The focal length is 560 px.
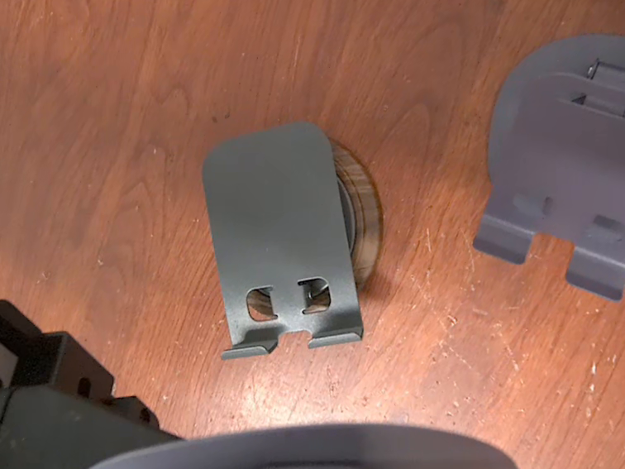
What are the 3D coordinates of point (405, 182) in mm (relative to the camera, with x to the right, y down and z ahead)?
(45, -24, 274)

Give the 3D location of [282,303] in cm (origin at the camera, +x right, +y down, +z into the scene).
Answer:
(-1.5, 3.1, 27.2)

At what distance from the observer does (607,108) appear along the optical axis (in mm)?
165

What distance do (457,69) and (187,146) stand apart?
0.497ft

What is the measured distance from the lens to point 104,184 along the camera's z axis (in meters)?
0.34

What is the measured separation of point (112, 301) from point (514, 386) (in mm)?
233

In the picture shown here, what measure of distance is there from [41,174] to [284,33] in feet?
0.59

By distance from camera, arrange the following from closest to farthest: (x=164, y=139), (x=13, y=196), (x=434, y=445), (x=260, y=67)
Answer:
(x=434, y=445), (x=260, y=67), (x=164, y=139), (x=13, y=196)

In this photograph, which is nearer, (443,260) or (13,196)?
(443,260)

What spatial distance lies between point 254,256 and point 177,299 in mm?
73

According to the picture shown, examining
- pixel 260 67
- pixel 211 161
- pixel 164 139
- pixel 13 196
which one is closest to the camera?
pixel 211 161

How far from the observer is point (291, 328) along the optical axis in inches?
10.72

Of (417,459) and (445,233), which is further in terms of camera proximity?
(445,233)

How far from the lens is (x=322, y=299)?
0.27 m

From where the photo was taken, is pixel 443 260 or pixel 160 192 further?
pixel 160 192

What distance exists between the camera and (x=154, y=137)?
32.5cm

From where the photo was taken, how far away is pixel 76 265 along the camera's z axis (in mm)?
348

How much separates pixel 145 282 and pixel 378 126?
0.16 metres

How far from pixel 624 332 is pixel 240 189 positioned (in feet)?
0.61

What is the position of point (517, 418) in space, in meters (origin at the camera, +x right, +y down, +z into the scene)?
(0.096, 0.081, 0.259)

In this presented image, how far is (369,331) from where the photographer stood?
0.28m

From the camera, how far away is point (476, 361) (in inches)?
10.43

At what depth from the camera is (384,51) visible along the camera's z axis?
10.85 inches
